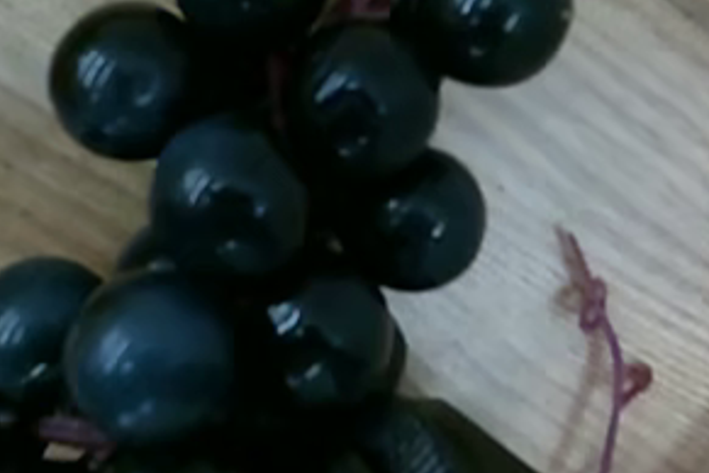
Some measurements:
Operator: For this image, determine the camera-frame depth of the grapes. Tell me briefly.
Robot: Roughly 11.3 centimetres from the viewpoint.
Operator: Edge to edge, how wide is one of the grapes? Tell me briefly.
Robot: 1.9 centimetres
